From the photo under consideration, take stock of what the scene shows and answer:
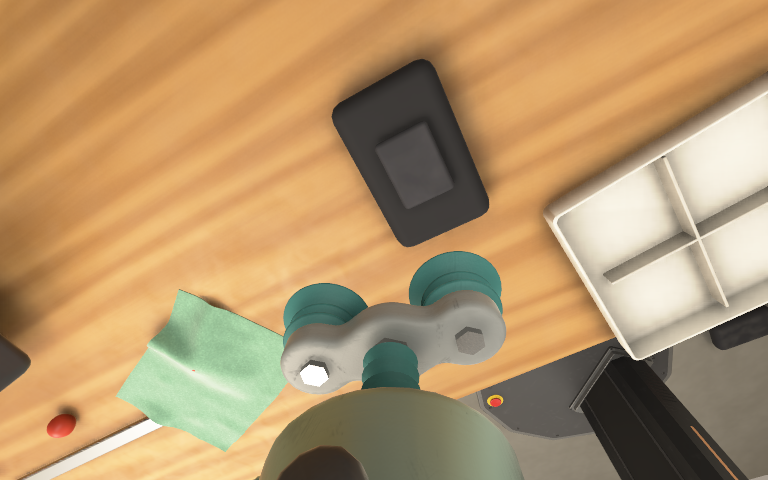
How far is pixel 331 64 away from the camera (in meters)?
0.289

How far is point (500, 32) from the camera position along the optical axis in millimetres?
277

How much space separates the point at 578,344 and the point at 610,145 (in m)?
0.220

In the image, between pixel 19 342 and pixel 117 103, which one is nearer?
pixel 117 103

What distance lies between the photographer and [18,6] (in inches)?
10.87

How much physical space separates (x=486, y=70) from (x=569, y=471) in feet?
6.293

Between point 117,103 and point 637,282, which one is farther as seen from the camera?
point 637,282

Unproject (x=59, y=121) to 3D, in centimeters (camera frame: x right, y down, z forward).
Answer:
(-28.1, -10.3, 31.2)

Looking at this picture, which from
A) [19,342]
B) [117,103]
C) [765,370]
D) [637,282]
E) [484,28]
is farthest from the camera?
[765,370]

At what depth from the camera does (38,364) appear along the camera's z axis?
16.99 inches

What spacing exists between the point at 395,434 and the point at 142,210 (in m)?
0.376

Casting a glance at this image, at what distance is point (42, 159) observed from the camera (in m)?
0.326

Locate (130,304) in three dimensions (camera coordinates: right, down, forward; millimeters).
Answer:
(-276, 70, 392)

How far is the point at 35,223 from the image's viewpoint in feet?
1.159

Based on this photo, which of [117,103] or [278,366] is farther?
[278,366]

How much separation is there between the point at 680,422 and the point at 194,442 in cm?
97.1

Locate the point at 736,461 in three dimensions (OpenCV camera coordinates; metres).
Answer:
(1.528, 0.960, 1.561)

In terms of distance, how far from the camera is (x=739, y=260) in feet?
1.155

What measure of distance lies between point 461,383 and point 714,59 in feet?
1.262

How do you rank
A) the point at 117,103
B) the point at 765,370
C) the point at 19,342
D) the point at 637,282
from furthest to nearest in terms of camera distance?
the point at 765,370 > the point at 19,342 > the point at 637,282 > the point at 117,103

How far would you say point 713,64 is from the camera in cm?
28.4

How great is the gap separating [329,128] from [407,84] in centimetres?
7.9

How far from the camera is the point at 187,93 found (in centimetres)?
30.0
